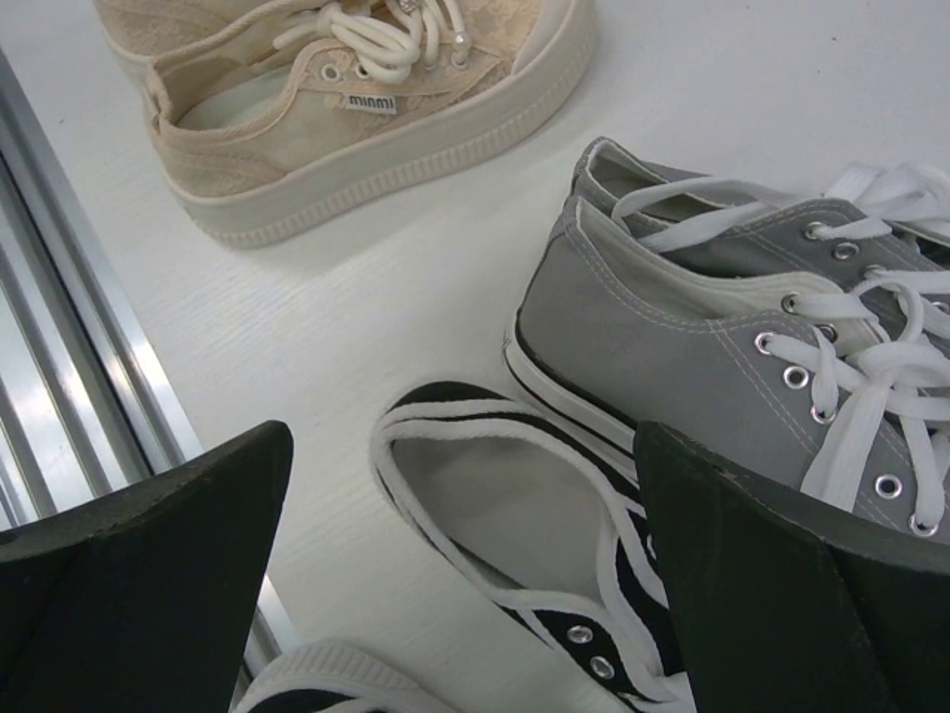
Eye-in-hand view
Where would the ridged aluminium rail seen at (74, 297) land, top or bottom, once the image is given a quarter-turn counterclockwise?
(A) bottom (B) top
(A) bottom
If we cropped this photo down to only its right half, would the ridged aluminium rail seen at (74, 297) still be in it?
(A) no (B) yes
(A) no
